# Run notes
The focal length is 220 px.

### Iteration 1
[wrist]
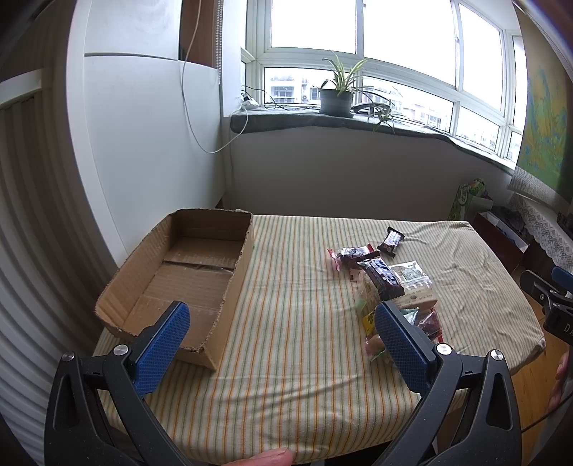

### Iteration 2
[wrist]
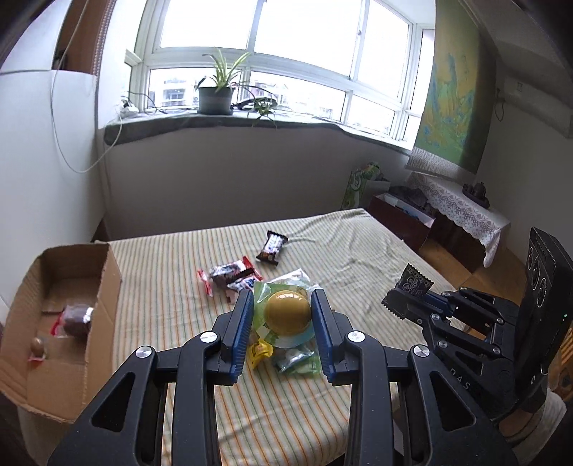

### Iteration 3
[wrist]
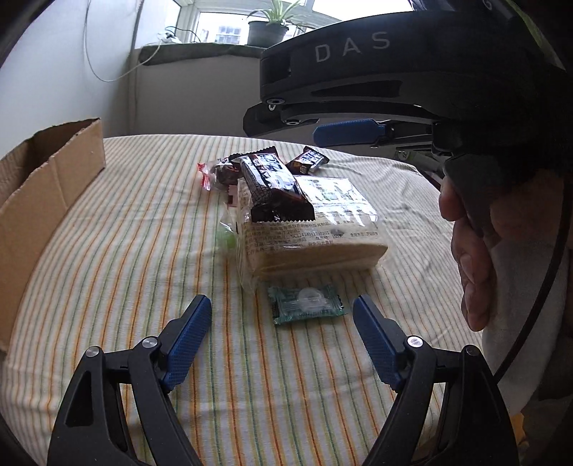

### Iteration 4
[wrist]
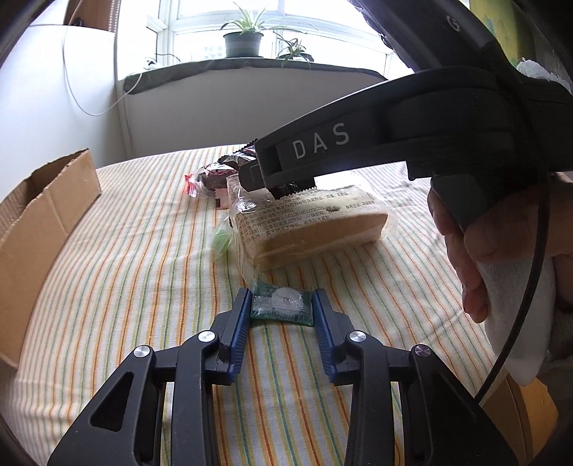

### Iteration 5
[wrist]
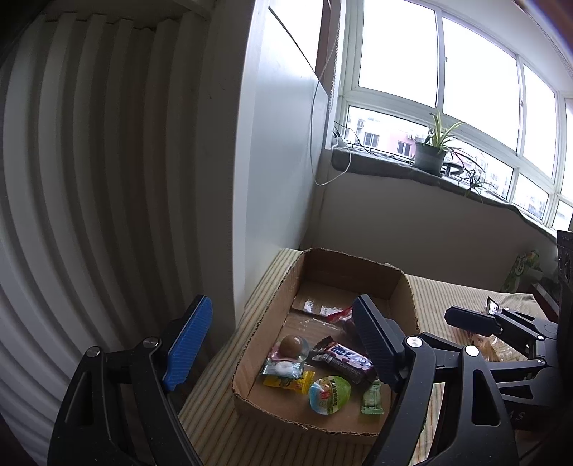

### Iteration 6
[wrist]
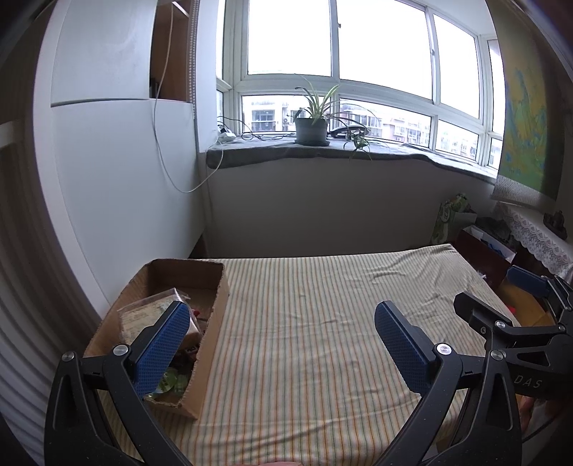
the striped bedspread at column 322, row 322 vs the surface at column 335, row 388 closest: The surface at column 335, row 388
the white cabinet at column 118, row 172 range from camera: 333 mm
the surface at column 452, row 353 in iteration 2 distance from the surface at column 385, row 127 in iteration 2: 2340 mm
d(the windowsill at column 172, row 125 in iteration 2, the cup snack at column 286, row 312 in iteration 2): 742 mm
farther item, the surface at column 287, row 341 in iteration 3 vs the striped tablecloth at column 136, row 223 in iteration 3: The striped tablecloth at column 136, row 223 in iteration 3
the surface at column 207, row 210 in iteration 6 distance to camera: 873 mm
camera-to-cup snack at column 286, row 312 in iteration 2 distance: 111 mm
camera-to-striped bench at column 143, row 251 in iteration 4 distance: 152 mm
